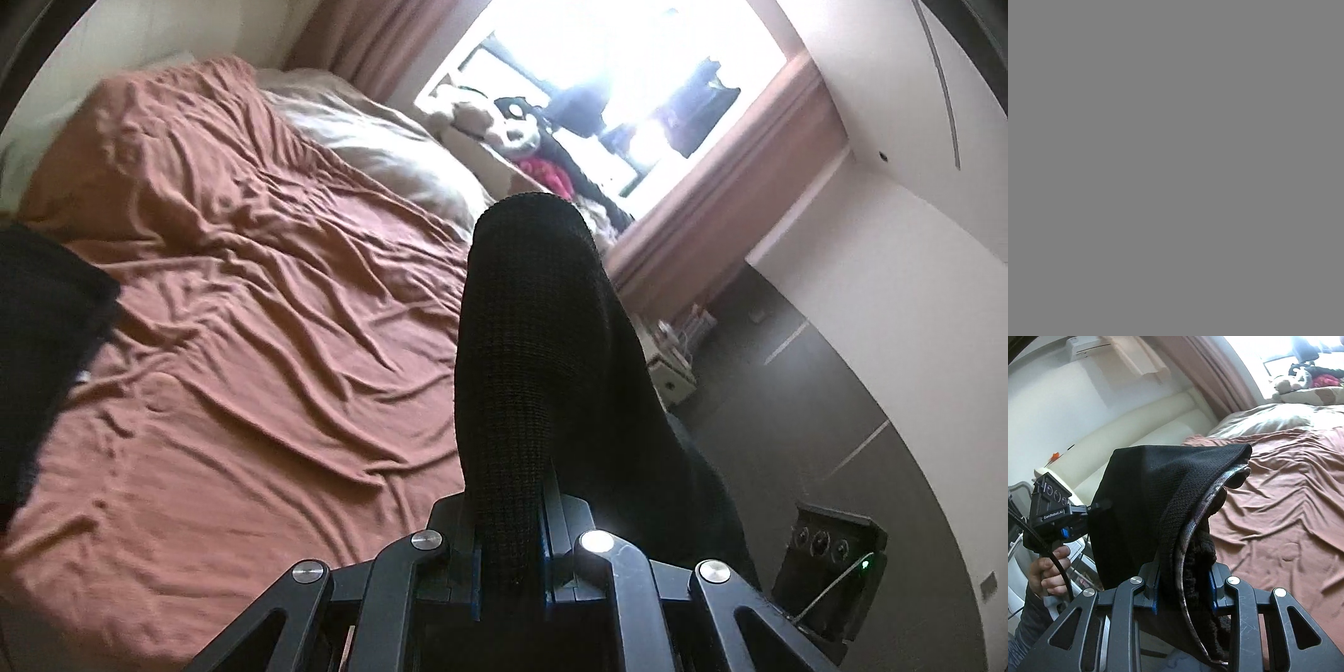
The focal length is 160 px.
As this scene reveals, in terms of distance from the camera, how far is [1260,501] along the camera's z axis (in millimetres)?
416

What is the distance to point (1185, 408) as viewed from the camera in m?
1.344

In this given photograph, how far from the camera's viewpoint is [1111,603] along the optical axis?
0.209ft

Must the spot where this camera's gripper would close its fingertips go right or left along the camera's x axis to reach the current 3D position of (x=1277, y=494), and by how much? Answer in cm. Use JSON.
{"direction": "right", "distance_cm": 27.5}

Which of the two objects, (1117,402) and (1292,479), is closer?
(1292,479)

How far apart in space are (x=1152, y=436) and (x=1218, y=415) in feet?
2.716

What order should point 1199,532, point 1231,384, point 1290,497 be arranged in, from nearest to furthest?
1. point 1199,532
2. point 1290,497
3. point 1231,384

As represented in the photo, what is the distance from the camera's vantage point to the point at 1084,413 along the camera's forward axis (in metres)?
0.817

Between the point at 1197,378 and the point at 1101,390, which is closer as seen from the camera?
the point at 1101,390

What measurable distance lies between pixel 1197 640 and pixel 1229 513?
0.401 metres

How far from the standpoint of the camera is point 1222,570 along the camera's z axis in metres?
0.084

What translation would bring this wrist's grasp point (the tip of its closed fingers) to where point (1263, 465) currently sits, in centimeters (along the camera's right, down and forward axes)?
(31.2, -19.0, 40.0)

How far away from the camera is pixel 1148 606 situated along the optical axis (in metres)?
0.065

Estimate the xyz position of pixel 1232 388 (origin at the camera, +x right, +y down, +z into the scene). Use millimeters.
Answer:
(514, -1106, 1183)

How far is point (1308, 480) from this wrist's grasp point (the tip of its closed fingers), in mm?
438

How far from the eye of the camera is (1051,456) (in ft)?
2.459

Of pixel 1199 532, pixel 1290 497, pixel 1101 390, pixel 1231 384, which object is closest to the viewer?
pixel 1199 532

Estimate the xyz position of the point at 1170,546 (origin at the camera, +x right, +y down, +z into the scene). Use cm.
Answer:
(-0.3, 2.2, 8.2)

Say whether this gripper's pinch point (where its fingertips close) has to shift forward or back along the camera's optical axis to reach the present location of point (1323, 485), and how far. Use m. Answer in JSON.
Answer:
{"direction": "forward", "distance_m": 0.170}

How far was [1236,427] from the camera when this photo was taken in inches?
37.53

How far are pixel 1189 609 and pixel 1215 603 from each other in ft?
0.079

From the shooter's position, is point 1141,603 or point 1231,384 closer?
point 1141,603

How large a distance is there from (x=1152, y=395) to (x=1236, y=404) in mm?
798

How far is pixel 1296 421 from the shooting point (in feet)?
1.986

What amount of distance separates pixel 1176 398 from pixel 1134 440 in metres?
0.661

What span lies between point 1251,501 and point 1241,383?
135.6 cm

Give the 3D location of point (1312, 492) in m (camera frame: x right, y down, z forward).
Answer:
(0.353, -0.034, 0.310)
